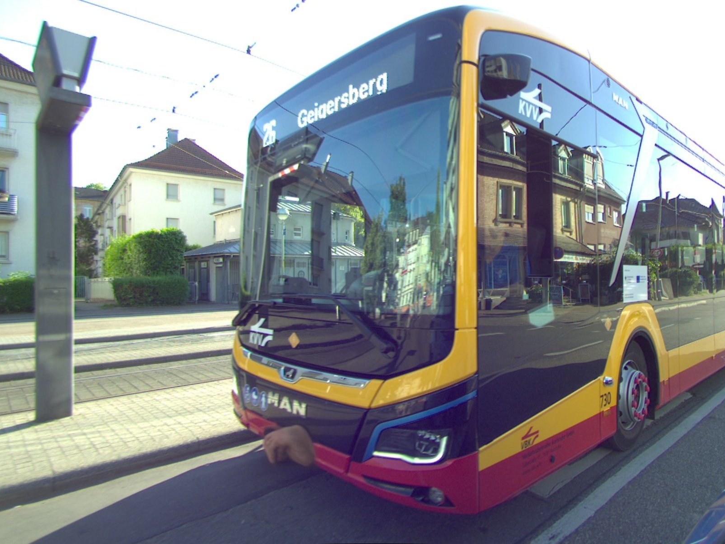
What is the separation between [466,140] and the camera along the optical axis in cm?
223

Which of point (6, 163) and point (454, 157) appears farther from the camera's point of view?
point (6, 163)

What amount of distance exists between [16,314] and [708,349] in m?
21.1

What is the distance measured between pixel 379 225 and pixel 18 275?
24.3 meters

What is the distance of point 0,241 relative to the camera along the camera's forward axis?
21.4 meters

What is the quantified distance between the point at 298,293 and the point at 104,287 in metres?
24.7

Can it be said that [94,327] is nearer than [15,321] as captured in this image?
Yes

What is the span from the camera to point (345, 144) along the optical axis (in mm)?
3072

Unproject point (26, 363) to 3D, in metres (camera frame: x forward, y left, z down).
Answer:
(7.44, 5.38, 1.41)

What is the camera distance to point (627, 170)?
13.9 feet

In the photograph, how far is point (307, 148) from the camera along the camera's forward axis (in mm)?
3068

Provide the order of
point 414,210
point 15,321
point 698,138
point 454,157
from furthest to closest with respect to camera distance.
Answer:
1. point 15,321
2. point 698,138
3. point 414,210
4. point 454,157

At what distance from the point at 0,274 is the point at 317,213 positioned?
910 inches

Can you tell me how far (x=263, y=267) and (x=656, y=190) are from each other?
12.5 ft

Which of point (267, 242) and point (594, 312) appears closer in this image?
point (594, 312)

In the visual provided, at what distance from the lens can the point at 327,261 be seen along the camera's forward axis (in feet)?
15.5

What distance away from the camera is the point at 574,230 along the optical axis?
7.01 metres

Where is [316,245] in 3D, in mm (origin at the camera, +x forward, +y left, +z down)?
(4611, 466, -259)

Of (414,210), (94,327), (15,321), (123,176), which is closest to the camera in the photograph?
(414,210)

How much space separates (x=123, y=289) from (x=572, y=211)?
19597mm

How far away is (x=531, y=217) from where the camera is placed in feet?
11.2

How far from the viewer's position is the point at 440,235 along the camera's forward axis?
7.81ft

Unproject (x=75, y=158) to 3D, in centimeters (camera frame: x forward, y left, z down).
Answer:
(464, 289, -111)
